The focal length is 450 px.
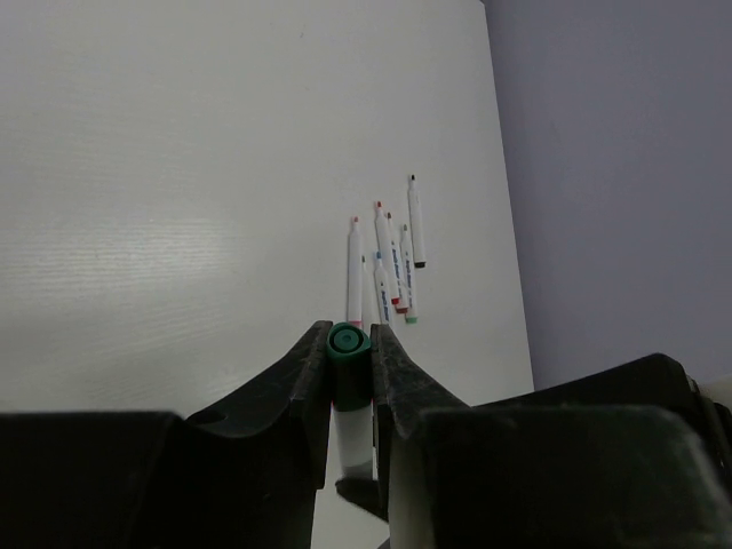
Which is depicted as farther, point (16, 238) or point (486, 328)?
point (486, 328)

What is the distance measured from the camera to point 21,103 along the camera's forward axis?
24.5 centimetres

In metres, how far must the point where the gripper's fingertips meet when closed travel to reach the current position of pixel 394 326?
0.340

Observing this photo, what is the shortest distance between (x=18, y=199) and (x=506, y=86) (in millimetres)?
774

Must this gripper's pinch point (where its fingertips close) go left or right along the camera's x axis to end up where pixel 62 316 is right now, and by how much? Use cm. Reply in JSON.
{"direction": "left", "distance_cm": 16.9}

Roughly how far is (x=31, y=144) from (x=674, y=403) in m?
0.328

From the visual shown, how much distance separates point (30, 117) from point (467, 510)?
31.3 centimetres

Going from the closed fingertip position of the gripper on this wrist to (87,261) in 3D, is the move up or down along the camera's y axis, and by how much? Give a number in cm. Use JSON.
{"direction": "up", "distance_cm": 2.8}

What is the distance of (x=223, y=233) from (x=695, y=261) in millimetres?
674

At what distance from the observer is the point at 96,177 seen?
27.2 cm

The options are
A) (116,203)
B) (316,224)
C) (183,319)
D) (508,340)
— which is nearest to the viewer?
(116,203)

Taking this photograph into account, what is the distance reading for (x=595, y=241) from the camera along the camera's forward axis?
0.739m

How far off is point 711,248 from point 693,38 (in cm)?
30.1

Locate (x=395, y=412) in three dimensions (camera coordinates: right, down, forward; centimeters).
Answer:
(0.4, 2.2, 7.5)

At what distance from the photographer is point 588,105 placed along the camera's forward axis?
72.2cm

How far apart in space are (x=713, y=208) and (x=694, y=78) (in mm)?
188

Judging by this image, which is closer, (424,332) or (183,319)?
(183,319)

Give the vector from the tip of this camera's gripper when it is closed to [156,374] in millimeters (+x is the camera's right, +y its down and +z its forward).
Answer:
(-133, 45, 140)

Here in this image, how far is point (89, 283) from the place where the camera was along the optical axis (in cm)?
26.4

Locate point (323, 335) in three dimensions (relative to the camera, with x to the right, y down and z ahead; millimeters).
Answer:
(-13, 15, 127)

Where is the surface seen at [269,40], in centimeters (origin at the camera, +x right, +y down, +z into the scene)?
(-8.7, -21.0, 38.8)

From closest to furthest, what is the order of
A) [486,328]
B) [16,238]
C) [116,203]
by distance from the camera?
[16,238] < [116,203] < [486,328]

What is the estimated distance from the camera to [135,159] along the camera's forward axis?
0.290 metres

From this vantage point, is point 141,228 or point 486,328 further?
point 486,328

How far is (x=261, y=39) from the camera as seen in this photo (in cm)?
38.1

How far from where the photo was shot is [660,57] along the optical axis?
2.150 ft

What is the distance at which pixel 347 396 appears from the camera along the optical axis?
0.135 m
